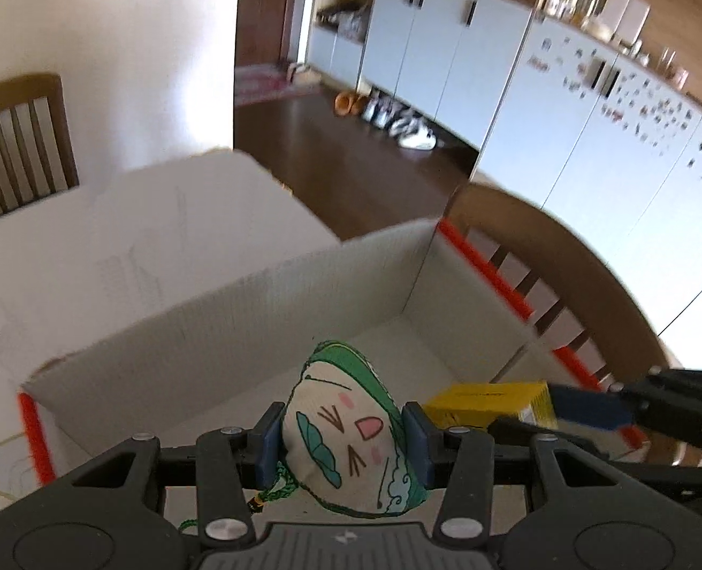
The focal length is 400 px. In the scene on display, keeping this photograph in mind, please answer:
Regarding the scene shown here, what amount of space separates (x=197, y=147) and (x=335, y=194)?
2.271 feet

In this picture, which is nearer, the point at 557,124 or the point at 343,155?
the point at 557,124

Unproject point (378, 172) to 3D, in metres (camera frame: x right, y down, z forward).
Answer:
(0.132, -0.550, 1.914)

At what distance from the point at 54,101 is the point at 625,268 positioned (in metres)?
2.084

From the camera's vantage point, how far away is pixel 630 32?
1174mm

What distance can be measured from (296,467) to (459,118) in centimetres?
206.6

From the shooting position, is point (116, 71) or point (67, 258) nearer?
point (67, 258)

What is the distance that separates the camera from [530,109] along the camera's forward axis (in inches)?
60.50

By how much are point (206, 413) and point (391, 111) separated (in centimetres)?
226.3

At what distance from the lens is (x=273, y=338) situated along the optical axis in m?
0.247

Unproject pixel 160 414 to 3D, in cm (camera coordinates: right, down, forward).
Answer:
(-11.8, 7.8, 21.9)

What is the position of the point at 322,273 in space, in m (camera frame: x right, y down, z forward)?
(-0.017, -0.007, 0.238)

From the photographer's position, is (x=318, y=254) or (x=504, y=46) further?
(x=504, y=46)

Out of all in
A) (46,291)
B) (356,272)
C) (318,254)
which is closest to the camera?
(318,254)

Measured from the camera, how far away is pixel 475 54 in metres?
1.627

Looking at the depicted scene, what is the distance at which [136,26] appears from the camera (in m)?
0.776

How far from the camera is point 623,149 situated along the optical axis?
1.267 metres

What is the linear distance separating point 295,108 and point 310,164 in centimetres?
67.5

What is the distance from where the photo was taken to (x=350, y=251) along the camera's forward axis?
241 mm

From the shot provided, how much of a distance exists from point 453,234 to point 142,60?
3.419 feet

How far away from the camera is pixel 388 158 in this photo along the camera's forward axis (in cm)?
202.9

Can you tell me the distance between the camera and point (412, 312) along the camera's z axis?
1.116 feet

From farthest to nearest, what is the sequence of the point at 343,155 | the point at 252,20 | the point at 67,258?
the point at 252,20, the point at 343,155, the point at 67,258
